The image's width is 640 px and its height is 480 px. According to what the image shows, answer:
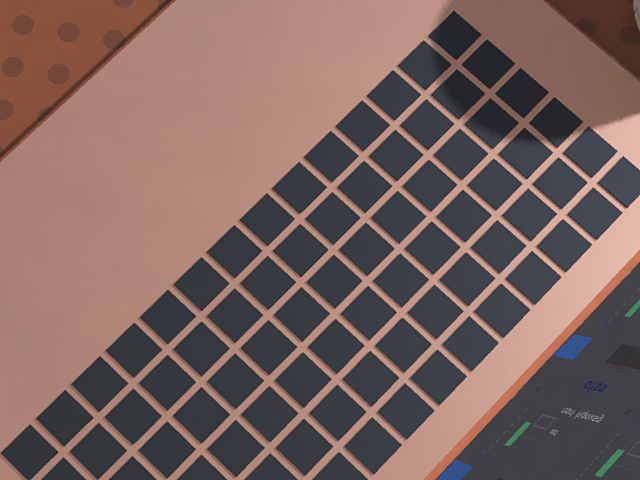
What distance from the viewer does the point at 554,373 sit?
2.065 feet

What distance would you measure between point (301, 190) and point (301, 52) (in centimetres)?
6.2

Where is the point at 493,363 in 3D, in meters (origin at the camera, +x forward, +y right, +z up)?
(0.652, 0.069, -0.049)

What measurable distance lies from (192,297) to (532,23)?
0.612ft

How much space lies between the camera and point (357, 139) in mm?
679

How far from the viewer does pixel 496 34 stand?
69.5 cm

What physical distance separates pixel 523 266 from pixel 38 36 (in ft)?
0.76

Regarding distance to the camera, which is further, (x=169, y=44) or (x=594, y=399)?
(x=169, y=44)

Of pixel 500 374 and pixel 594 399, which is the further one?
pixel 500 374

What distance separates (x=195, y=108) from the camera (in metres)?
0.68

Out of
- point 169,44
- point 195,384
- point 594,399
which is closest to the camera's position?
point 594,399

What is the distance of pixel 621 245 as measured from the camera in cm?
66.7

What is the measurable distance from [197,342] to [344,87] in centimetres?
12.5

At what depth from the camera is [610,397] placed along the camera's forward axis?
0.58m

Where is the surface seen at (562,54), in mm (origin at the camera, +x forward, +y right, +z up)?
(692, 103, 78)

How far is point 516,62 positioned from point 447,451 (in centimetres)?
16.9

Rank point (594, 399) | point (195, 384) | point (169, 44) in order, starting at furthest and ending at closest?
point (169, 44)
point (195, 384)
point (594, 399)

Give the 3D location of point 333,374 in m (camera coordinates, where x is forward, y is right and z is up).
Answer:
(0.650, 0.005, -0.053)

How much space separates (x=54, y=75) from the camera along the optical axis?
0.70 m

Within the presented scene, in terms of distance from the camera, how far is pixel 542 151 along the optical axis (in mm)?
678

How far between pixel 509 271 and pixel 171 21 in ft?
0.58

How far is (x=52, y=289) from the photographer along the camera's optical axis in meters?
0.66
